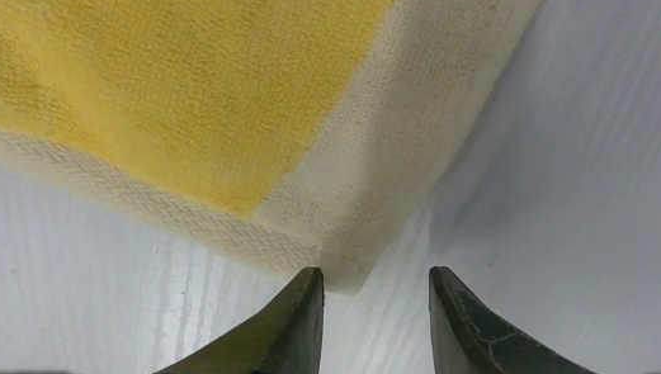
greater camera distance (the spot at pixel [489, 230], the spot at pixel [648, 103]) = the spot at pixel [489, 230]
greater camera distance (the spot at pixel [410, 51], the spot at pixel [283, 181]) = the spot at pixel [283, 181]
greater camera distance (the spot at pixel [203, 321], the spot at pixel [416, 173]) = the spot at pixel [203, 321]
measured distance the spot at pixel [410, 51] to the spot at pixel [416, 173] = 3.2 cm
